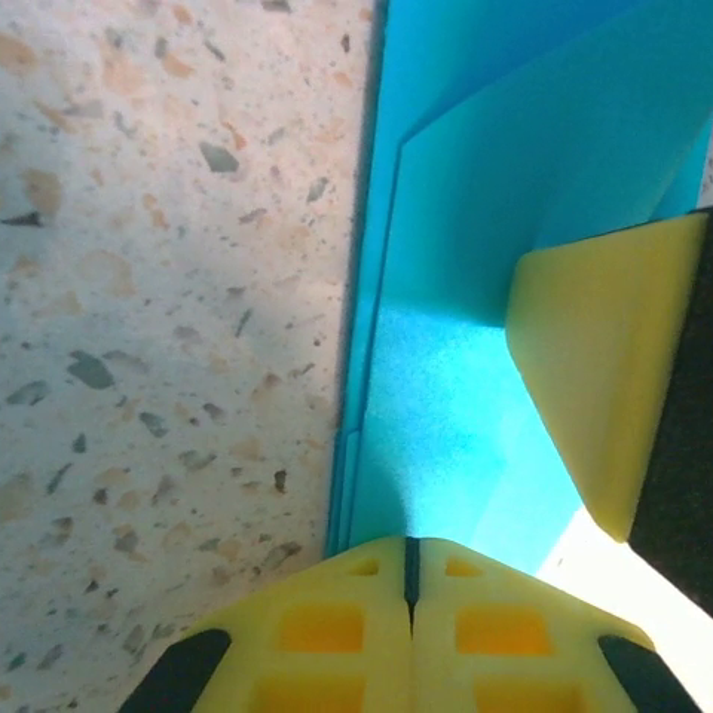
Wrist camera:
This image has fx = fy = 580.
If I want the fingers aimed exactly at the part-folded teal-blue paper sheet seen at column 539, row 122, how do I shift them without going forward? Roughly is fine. 2cm to the right; 6cm up
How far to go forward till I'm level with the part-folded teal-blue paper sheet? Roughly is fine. 3cm
